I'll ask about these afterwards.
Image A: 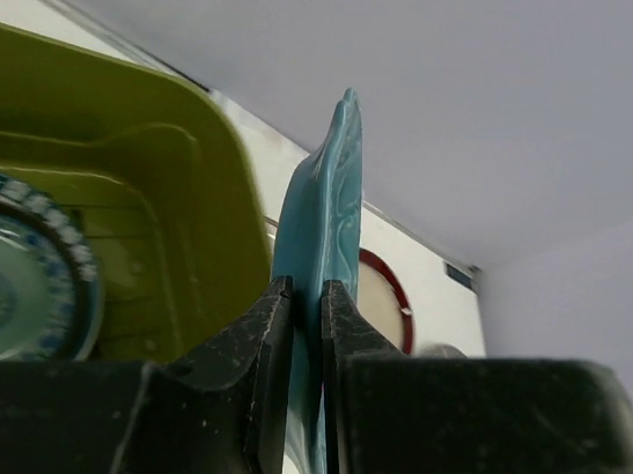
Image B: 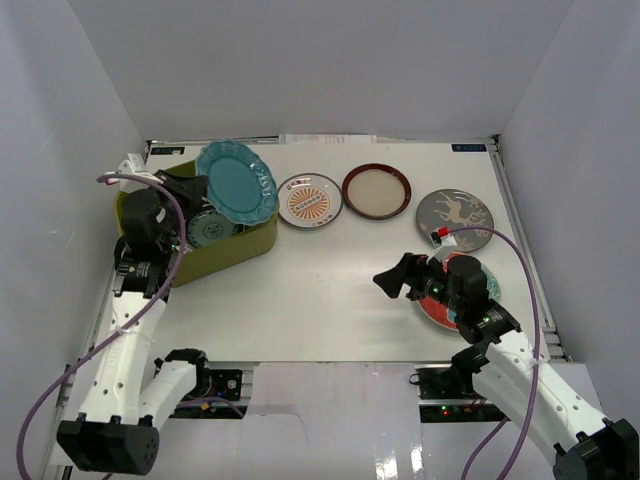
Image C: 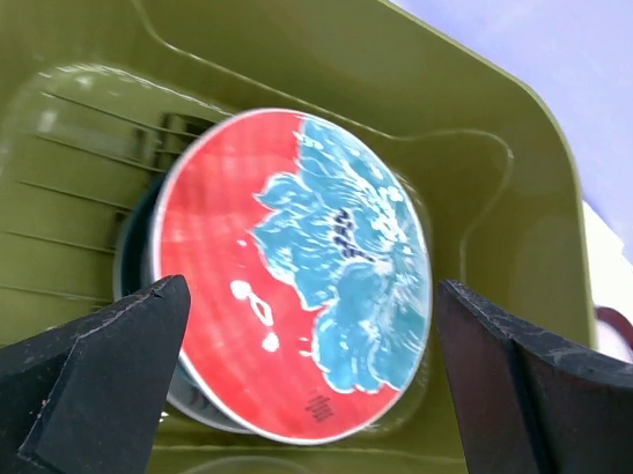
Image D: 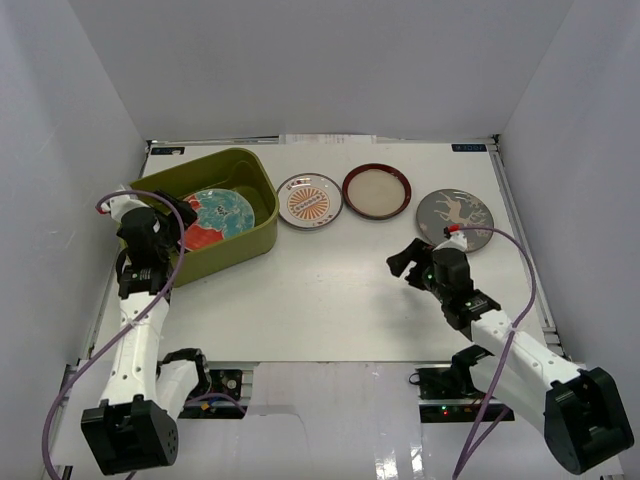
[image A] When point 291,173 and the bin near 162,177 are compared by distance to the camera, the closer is the bin near 162,177.
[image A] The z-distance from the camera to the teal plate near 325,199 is 5.7 inches.
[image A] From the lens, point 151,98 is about 14.9 inches away.
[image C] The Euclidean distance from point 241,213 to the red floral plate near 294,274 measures 2.0 inches.
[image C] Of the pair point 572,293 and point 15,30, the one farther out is point 572,293.
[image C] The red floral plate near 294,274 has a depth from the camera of 11.3 inches.
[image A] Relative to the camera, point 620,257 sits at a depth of 33.2 inches.
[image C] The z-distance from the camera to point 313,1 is 10.6 inches.
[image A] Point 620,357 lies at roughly 30.7 inches from the camera.
